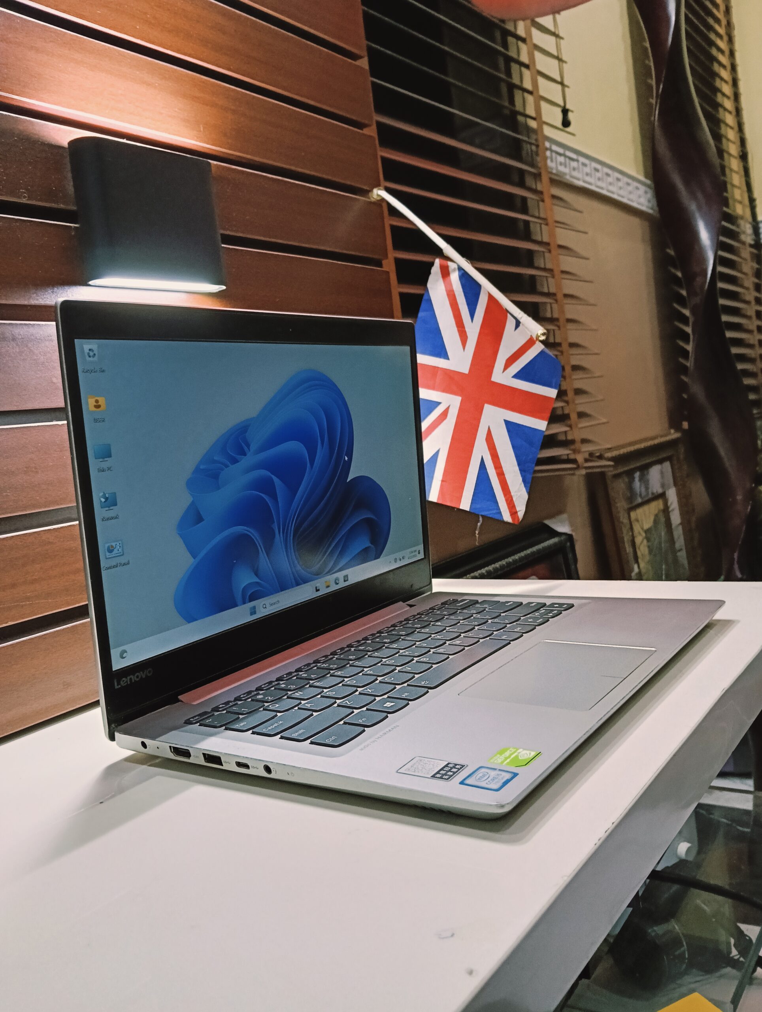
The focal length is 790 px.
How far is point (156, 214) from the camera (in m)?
0.544
